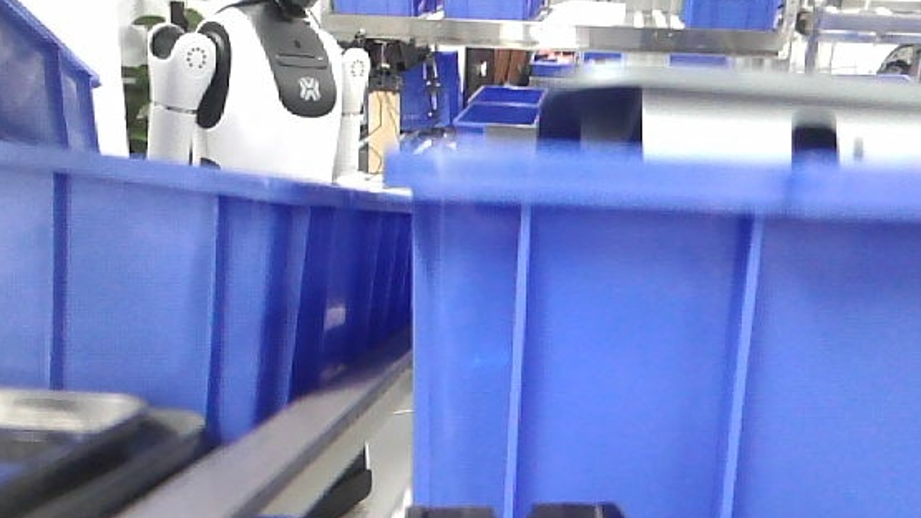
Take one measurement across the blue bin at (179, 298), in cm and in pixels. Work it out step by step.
Physical size ≈ 14.7 cm
Endpoints: (165, 406), (197, 169)
Size in the image = √((197 − 165)² + (406 − 169)²) = 239 px
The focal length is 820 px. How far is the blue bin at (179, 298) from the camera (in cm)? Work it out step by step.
Depth = focal length × physical size ÷ size in the image = 820 × 14.7 ÷ 239 = 50.4 cm
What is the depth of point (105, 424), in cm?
46.1
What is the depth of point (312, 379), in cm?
58.2
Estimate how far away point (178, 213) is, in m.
0.494
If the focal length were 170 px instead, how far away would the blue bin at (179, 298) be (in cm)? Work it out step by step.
Depth = focal length × physical size ÷ size in the image = 170 × 14.7 ÷ 239 = 10.5 cm
